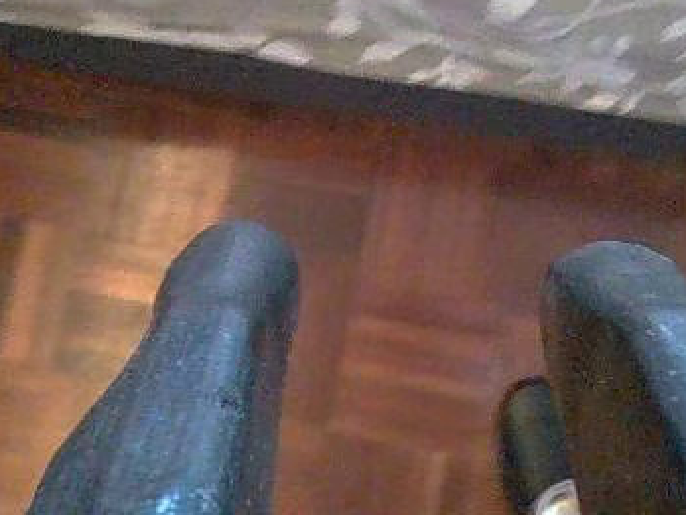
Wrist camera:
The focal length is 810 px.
The point at (472, 490) — depth, in cm? Answer: 65.9
What's the depth to the point at (416, 460), in cm? Answer: 65.8
distance the point at (393, 60) and the point at (513, 456)
I need it in cm. Answer: 33.0
How far into the scene is the point at (176, 308), counting from the camera, in cm? Answer: 7.7
